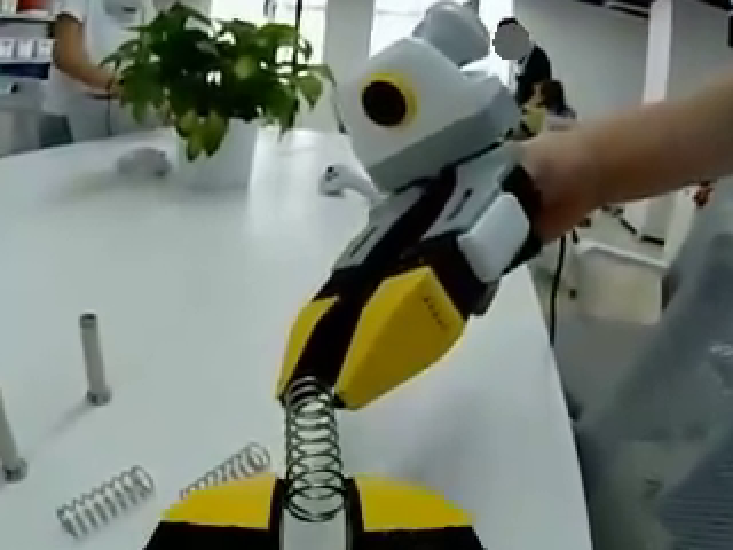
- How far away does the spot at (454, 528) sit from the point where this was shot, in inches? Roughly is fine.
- 3 in.
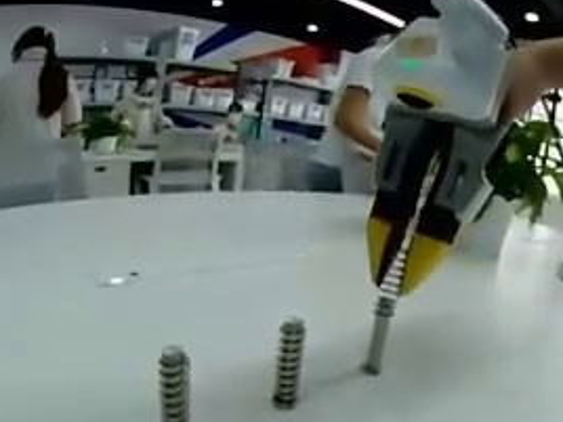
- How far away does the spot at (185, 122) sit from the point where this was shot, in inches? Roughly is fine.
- 227 in.
